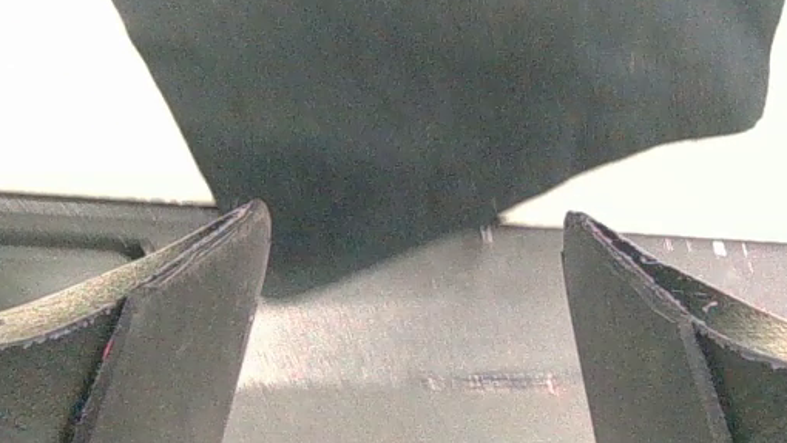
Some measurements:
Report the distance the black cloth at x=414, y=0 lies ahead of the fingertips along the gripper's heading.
About 6.7cm
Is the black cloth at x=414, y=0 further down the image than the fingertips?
No
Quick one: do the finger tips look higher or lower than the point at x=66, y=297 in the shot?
Higher
